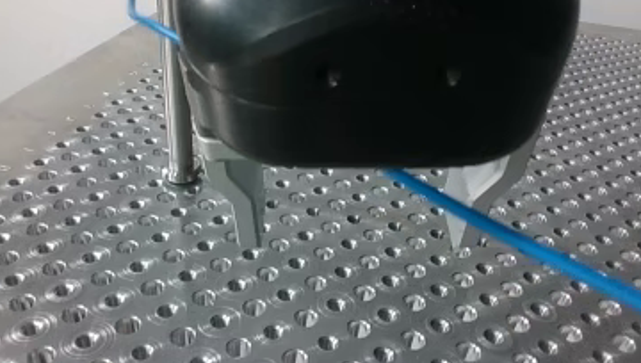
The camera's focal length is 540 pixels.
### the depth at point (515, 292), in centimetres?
23.0 centimetres.

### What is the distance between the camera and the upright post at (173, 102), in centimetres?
25.0 centimetres.

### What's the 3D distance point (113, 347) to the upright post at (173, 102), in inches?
4.6 inches.

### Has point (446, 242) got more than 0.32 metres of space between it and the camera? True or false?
False.

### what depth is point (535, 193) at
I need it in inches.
11.7 inches.

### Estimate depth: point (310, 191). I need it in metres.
0.276 metres.

